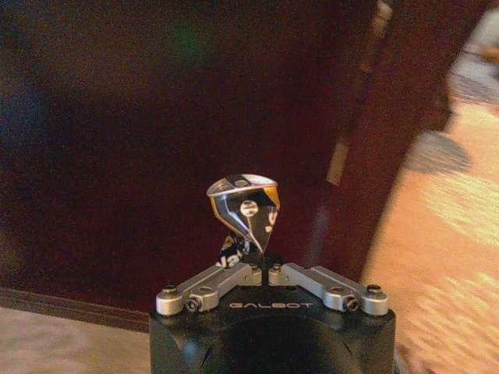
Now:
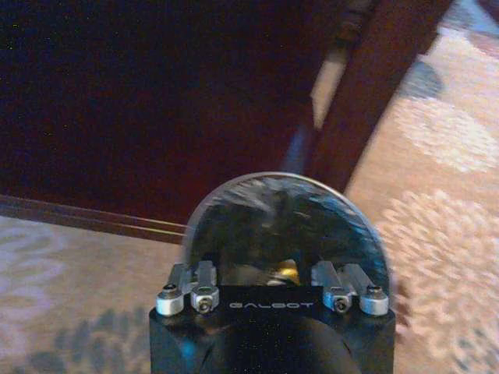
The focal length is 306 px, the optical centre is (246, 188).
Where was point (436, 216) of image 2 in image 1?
[483, 306]
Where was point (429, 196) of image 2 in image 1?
[471, 282]
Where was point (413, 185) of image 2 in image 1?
[450, 269]
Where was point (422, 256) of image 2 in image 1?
[473, 356]
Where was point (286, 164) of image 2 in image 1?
[304, 252]
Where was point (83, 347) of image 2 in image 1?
out of view
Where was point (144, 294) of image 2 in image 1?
out of view
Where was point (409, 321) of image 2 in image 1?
out of view
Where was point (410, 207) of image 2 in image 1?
[449, 295]
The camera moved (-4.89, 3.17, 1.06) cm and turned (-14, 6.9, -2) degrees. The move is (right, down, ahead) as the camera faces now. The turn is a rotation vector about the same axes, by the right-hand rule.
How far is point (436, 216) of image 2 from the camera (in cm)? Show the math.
In image 1: (483, 306)
Lens distortion: small
Without the rotation = (483, 306) rotated by (14, -6.9, 2) degrees = (415, 227)
Parallax in x = 415 - 436 = -21 px
Pixels from centre = 415 - 246 = 169 px
Depth = (focal length * move right - pixels from centre * move ahead) / parallax = (306 * (-4.89) - 169 * 1.06) / (-21) = (-1496.34 - 179.14) / (-21) = -1675.48 / (-21) = 79.8 cm
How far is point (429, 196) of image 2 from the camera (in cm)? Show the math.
In image 1: (471, 282)
Lens distortion: small
Without the rotation = (471, 282) rotated by (14, -6.9, 2) degrees = (409, 207)
Parallax in x = 409 - 429 = -20 px
Pixels from centre = 409 - 246 = 163 px
Depth = (focal length * move right - pixels from centre * move ahead) / parallax = (306 * (-4.89) - 163 * 1.06) / (-20) = (-1496.34 - 172.78) / (-20) = -1669.12 / (-20) = 83.5 cm
